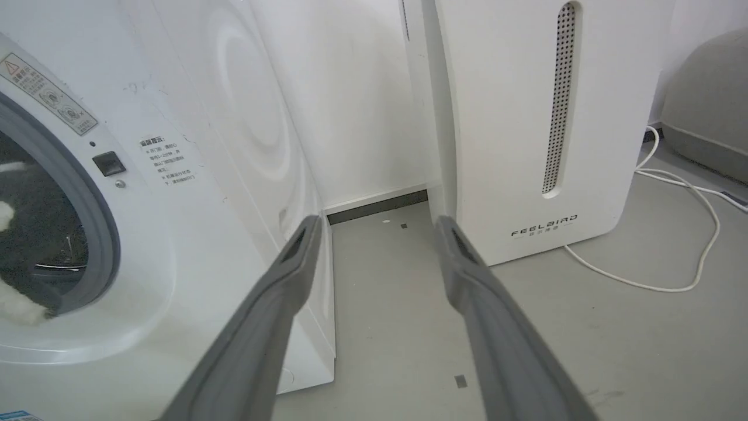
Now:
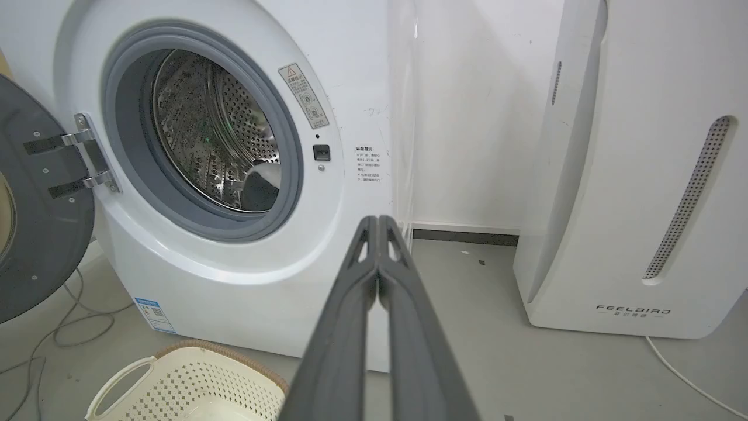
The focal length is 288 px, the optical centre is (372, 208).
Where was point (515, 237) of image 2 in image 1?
[424, 192]
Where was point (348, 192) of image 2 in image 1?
[164, 205]
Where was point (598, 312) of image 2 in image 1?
[514, 238]
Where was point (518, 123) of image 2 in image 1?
[391, 74]
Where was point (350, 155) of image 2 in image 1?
[138, 155]
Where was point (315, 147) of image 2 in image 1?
[98, 159]
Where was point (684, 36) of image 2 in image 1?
out of view
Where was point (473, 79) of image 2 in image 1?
[329, 36]
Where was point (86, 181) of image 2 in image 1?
out of view
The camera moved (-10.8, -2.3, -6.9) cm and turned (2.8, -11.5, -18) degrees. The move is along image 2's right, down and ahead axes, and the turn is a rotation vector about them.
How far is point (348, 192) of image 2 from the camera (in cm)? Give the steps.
In image 1: (164, 205)
Lens distortion: small
Corrected for the turn = (164, 205) rotated by (-2.8, 11.5, 18) degrees = (249, 170)
Parallax in x = 249 - 348 = -99 px
Pixels from centre = 249 - 372 = -123 px
Depth = (focal length · move right - pixels from centre · move ahead) / parallax = (288 · (-10.8) - (-123) · (-6.9)) / (-99) = (-3110.4 - 848.7) / (-99) = -3959.1 / (-99) = 40.0 cm
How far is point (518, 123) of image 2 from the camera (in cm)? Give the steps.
In image 1: (391, 74)
Lens distortion: small
Corrected for the turn = (391, 74) rotated by (-2.8, 11.5, 18) degrees = (489, 106)
Parallax in x = 489 - 518 = -29 px
Pixels from centre = 489 - 372 = 117 px
Depth = (focal length · move right - pixels from centre · move ahead) / parallax = (288 · (-10.8) - 117 · (-6.9)) / (-29) = (-3110.4 - (-807.3)) / (-29) = -2303.1 / (-29) = 79.4 cm
